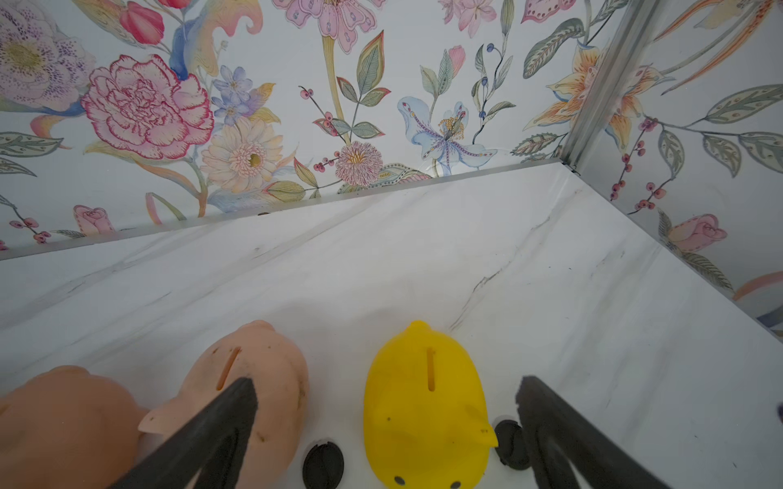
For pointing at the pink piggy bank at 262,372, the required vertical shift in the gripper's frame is down.
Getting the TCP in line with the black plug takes 58 mm to the left and 188 mm down.
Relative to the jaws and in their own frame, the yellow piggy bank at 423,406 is 23 mm to the right, 85 mm down and 51 mm forward.
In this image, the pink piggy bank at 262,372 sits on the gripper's left.
